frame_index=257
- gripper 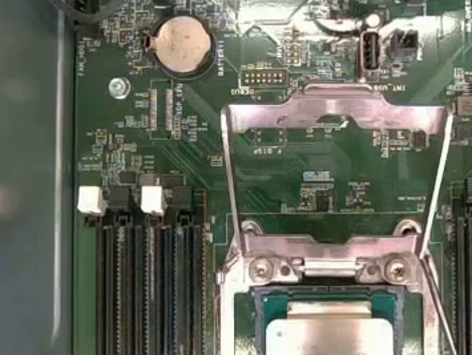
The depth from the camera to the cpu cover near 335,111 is 18.0 centimeters.
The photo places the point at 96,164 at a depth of 19.6 centimeters.
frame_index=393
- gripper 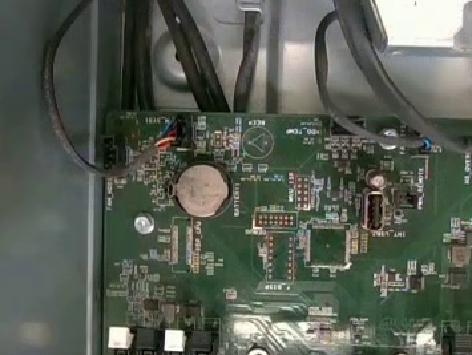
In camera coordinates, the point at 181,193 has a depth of 20.5 centimeters.
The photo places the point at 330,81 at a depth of 21.3 centimeters.
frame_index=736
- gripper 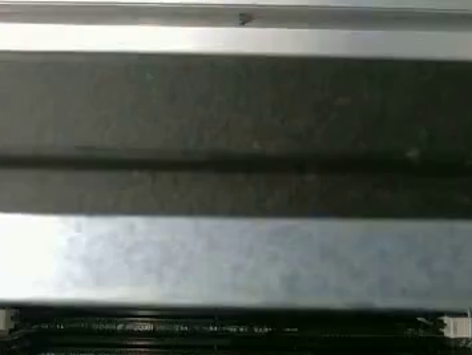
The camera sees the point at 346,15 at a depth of 22.0 centimeters.
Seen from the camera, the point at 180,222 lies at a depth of 4.0 centimeters.
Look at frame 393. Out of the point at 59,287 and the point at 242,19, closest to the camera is the point at 59,287.
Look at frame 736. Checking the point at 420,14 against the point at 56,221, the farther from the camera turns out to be the point at 420,14.
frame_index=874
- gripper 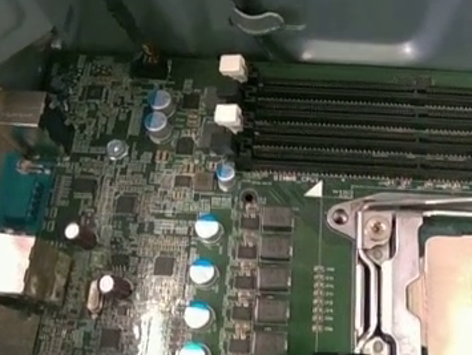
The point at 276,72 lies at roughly 20.4 centimeters from the camera.
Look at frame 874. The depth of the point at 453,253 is 16.6 centimeters.
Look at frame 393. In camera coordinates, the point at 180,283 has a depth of 21.2 centimeters.
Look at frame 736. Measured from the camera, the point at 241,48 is 22.4 centimeters away.
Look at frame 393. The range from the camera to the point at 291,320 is 20.5 centimeters.
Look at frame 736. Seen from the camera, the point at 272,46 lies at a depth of 22.1 centimeters.
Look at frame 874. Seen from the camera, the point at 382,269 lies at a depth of 16.9 centimeters.
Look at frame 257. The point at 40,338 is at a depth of 17.9 centimeters.
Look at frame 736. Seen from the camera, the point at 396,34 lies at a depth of 21.7 centimeters.
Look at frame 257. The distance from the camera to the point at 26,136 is 17.3 centimeters.
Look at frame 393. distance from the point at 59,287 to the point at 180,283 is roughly 4.5 centimeters
